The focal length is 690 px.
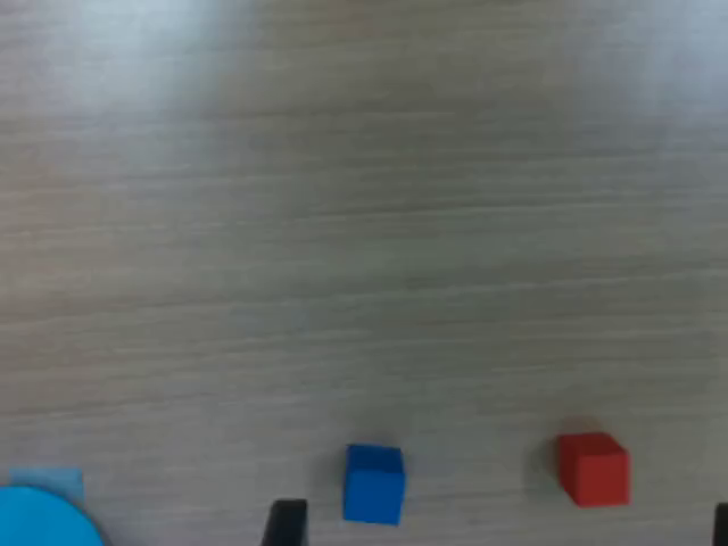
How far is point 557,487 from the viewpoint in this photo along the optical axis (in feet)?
1.142

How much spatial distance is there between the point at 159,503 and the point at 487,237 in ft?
0.656

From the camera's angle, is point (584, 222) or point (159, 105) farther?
point (584, 222)

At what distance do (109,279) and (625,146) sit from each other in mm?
238

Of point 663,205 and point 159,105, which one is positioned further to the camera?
point 663,205

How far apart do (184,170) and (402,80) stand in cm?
10.2

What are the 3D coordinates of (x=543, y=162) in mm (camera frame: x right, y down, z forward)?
(81, -51, 314)

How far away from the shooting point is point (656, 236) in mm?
325

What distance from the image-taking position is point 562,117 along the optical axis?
31.1 cm

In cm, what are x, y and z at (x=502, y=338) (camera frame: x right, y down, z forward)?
(6.6, 3.0, 33.0)

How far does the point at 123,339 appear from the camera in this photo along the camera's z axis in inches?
12.47

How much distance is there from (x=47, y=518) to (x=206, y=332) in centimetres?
11.2

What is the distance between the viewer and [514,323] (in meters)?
0.328

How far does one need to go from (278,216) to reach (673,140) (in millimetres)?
181

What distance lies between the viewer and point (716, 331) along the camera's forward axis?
0.337m

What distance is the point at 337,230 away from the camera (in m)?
0.313

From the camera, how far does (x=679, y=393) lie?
1.122ft

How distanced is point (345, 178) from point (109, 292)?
11.7 cm

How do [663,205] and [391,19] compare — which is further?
[663,205]

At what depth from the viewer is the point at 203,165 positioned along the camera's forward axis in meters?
0.303

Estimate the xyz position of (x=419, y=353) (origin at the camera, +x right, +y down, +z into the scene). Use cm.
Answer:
(2.7, 3.7, 32.8)
